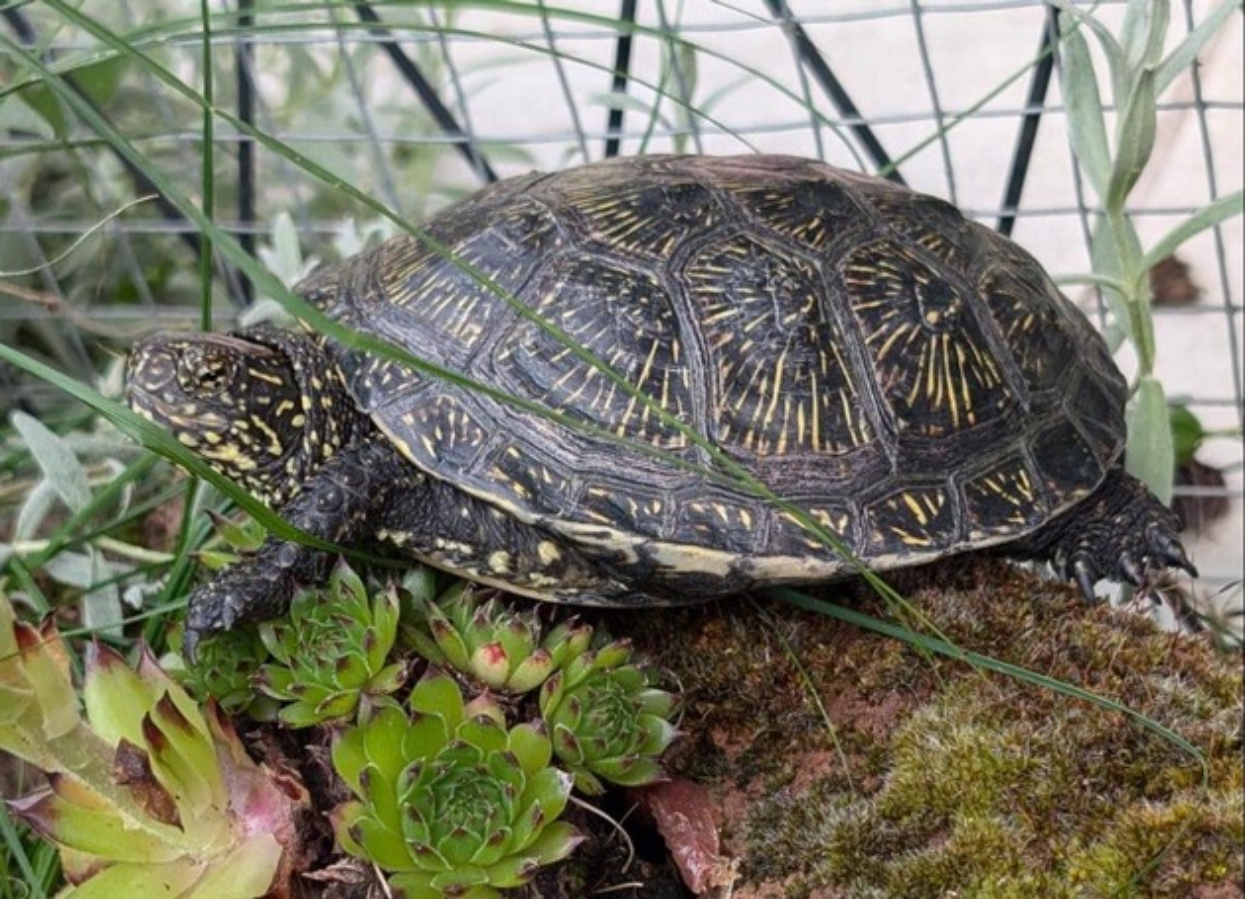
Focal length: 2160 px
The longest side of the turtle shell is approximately 6.2 inches.
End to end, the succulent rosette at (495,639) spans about 1.1 inches.
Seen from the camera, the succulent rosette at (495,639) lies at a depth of 15.1 inches.
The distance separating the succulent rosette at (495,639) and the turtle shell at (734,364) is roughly 2.8 inches.
